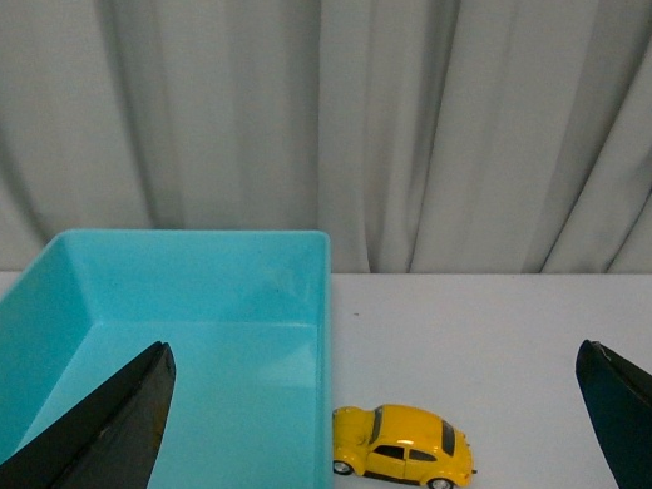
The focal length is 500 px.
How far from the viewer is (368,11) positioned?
395mm

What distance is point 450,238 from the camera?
0.546 m

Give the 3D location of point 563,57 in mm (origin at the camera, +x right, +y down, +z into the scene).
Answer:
(202, -160, 423)

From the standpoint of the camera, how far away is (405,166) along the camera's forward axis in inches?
19.38

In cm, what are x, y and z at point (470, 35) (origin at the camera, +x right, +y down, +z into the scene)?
(12.0, -17.2, 41.0)

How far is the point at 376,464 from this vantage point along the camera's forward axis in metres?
0.347

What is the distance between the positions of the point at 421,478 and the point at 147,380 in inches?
12.09

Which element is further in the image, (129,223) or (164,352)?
(129,223)

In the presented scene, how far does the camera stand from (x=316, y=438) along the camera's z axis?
14.89 inches

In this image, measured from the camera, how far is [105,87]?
0.433 meters

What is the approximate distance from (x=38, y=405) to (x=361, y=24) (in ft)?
1.312

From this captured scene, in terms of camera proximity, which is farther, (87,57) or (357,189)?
(357,189)

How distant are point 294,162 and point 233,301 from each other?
0.147 meters

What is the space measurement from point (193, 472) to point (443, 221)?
1.102 feet

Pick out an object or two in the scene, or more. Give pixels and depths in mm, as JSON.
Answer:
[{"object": "toy", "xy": [401, 446], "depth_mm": 342}]

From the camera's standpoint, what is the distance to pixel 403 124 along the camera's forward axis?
18.32 inches

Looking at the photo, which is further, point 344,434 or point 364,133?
point 364,133

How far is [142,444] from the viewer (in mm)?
86
